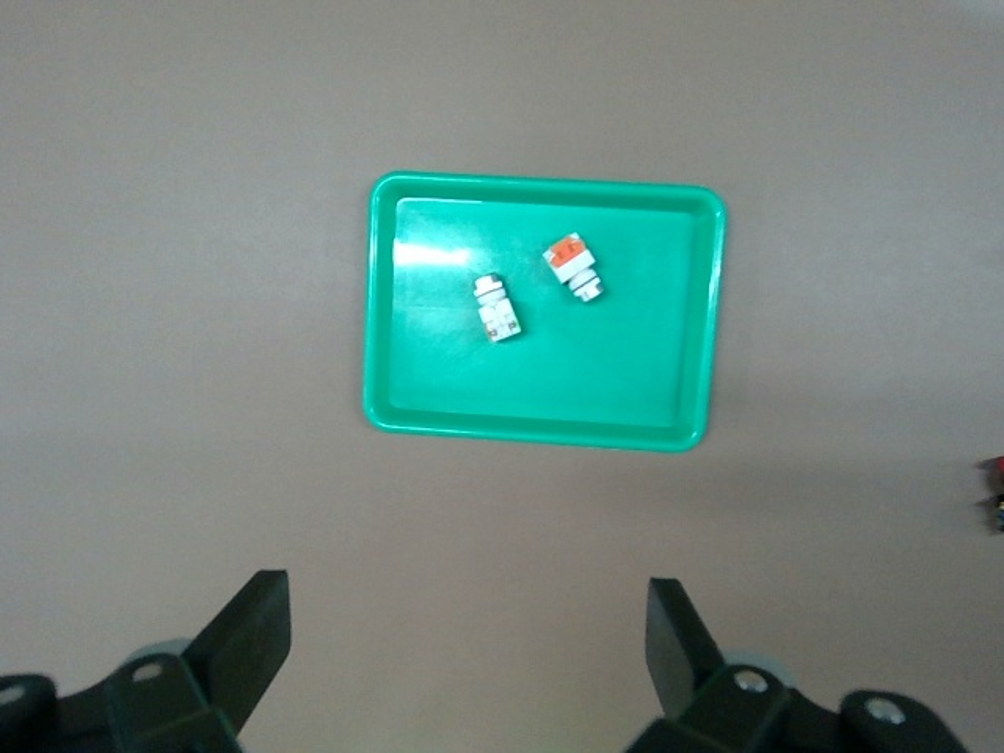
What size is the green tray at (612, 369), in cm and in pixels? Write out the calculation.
True size ≈ 33.5 cm
Opposite edges: (367, 303), (713, 320)
Apparent size = √((713 - 367)² + (320 - 303)²) = 346 px
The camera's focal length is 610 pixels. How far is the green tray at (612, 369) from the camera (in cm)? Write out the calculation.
Distance = focal length × true size / apparent size = 610 × 33.5 / 346 = 59.1 cm
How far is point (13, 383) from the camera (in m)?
0.646
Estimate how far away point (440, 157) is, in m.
0.595
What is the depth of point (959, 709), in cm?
64.1
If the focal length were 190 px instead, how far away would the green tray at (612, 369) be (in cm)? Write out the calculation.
Distance = focal length × true size / apparent size = 190 × 33.5 / 346 = 18.4 cm
